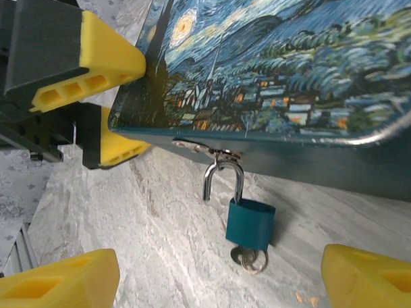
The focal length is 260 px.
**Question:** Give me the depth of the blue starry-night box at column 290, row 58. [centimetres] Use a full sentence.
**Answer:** The camera is separated from the blue starry-night box at column 290, row 58 by 8.0 cm.

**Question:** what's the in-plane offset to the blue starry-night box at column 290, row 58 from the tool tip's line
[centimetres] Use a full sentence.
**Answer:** To point right at the blue starry-night box at column 290, row 58, I need to shift 2.2 cm right and 6.6 cm up.

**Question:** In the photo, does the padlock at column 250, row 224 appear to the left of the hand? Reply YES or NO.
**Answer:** NO.

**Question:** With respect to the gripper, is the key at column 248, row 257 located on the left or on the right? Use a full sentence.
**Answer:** To line up with the key at column 248, row 257, the gripper must shift right.

